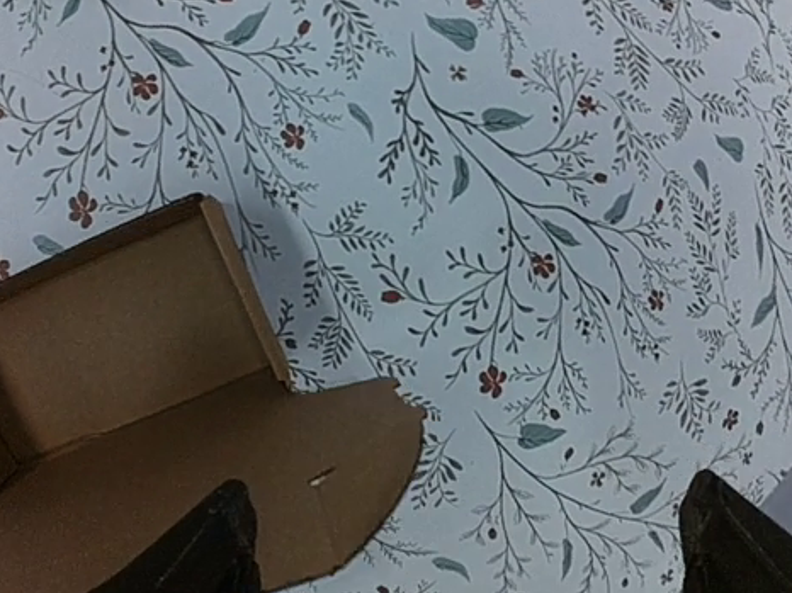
Compared with the jaws, the cardboard at pixel column 106, row 386 is off to the left.
The gripper's remaining advance to be level with the cardboard at pixel column 106, row 386 is 14 cm.
